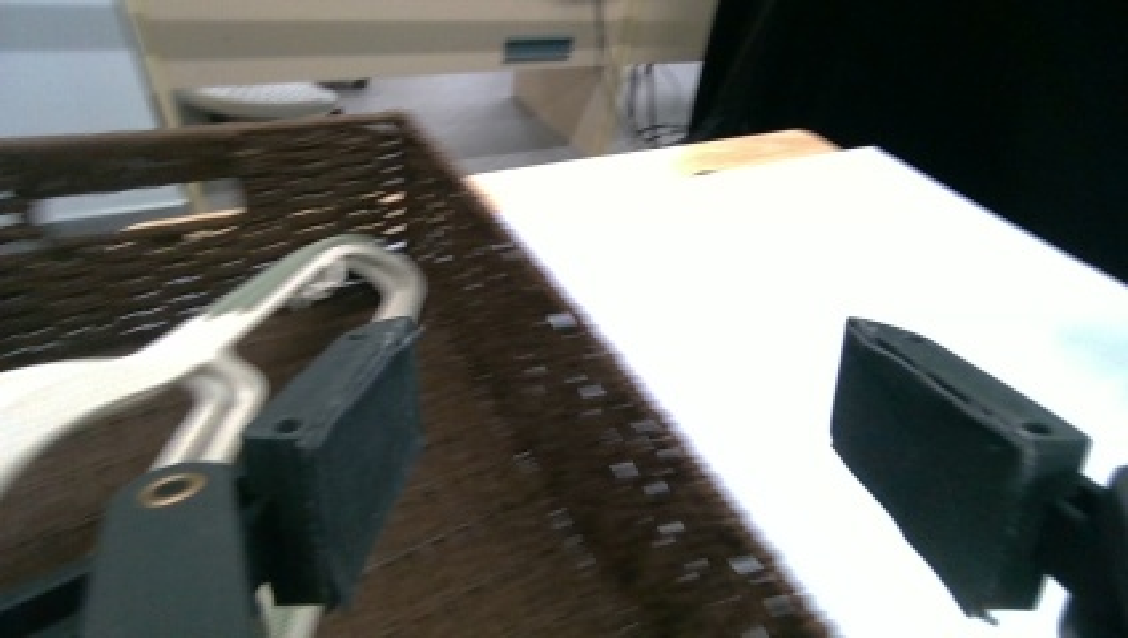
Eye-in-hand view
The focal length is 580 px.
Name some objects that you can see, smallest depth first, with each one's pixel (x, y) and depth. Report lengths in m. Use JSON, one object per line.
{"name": "white plastic hanger", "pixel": [41, 405], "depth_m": 0.201}
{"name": "brown wicker basket", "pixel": [546, 495], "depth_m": 0.282}
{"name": "beige desk", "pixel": [567, 59], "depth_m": 1.610}
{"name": "white stool", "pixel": [275, 99], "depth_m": 1.662}

